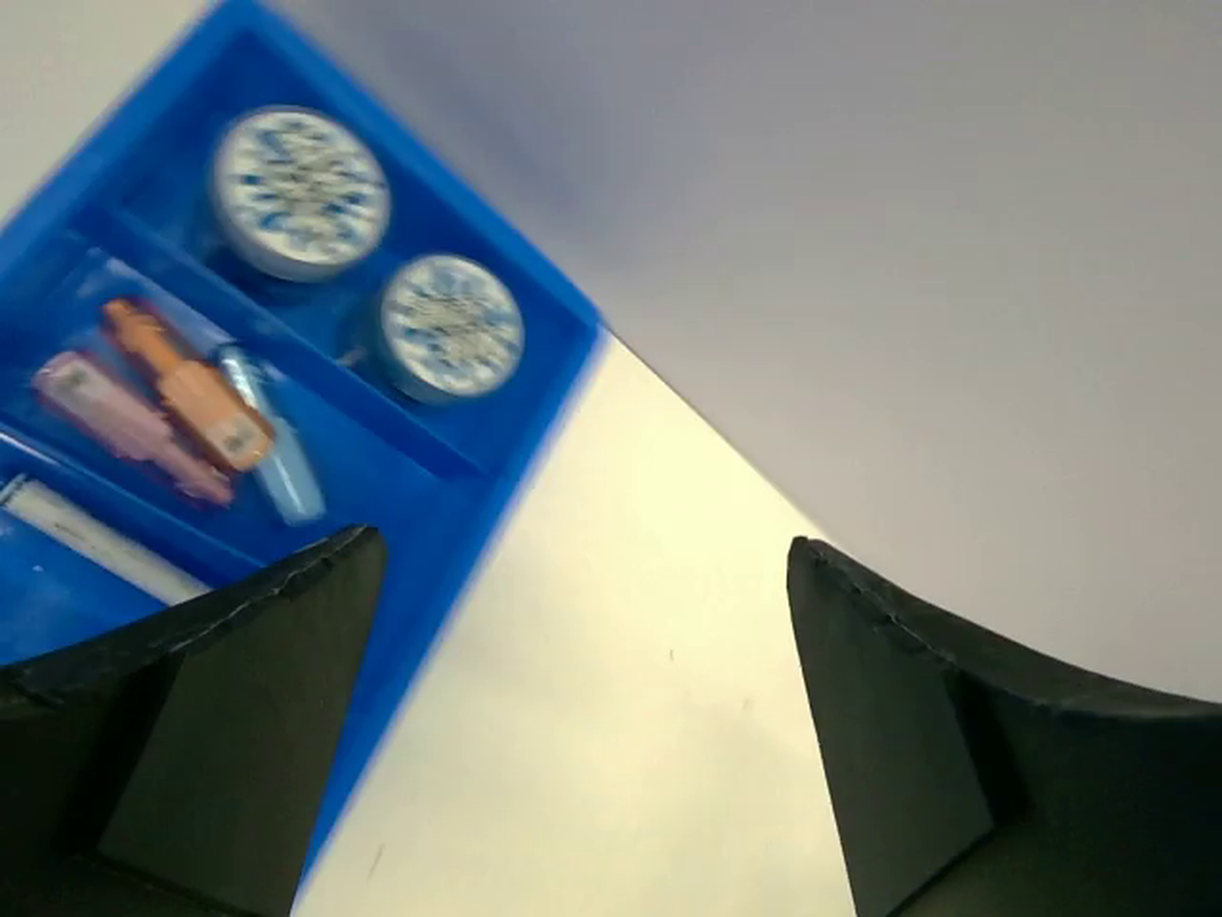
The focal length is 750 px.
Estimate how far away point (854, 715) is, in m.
0.107
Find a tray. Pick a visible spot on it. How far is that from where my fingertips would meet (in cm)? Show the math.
Where the fingertips would meet: pixel (580, 549), depth ~ 14.9 cm
Tray: pixel (121, 224), depth ~ 26.6 cm
Ahead = object depth - fingertip depth = 26.6 - 14.9 = 11.7 cm
Right of the fingertips ~ -17.0 cm
Down from the fingertips ~ -10.3 cm
Straight-line distance = sqrt(ahead**2 + right**2 + down**2) = sqrt(11.7**2 + (-17.0)**2 + (-10.3)**2) = 23.1 cm
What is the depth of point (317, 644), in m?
0.120
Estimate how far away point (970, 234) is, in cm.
29.0
